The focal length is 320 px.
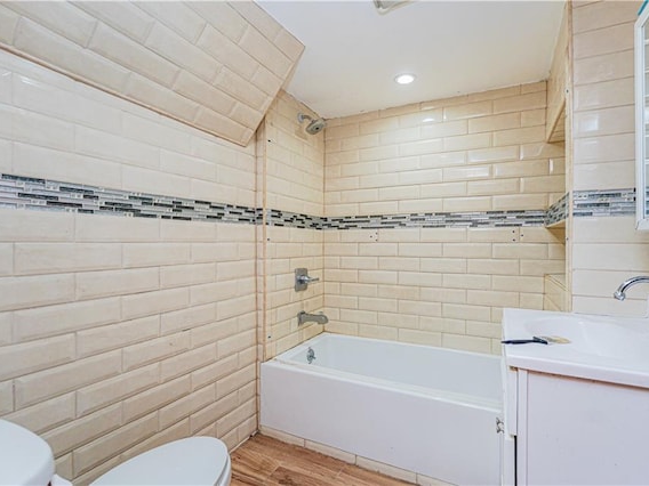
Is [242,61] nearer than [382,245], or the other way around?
[242,61]

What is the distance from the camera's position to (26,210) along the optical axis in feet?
3.68

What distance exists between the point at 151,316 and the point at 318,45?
1.62m

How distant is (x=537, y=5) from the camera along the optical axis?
1.40 metres

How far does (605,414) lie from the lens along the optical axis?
2.56 ft

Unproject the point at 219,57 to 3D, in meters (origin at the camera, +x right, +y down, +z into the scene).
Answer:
(-0.49, -0.87, 1.52)

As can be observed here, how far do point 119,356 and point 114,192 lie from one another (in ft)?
2.23

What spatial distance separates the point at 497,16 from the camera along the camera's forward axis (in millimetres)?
1483

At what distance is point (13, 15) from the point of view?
1032 millimetres

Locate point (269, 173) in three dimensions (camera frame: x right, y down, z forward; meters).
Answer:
(-0.36, -0.46, 2.13)

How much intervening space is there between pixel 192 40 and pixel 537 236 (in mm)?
2242

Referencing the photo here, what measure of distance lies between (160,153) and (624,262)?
7.01 ft

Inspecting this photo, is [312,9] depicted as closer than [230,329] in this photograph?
Yes

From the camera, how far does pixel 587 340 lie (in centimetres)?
118

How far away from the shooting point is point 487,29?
5.17ft

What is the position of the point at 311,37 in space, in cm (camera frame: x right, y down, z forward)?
(-6, -108, 168)

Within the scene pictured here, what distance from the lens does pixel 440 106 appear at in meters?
2.32

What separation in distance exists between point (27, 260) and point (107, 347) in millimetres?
434

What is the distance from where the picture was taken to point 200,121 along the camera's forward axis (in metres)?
1.68

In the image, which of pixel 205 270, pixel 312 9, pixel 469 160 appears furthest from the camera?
pixel 469 160

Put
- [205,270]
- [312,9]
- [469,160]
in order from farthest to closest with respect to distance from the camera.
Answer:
[469,160] → [205,270] → [312,9]

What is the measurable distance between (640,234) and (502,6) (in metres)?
1.18

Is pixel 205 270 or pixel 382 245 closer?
pixel 205 270
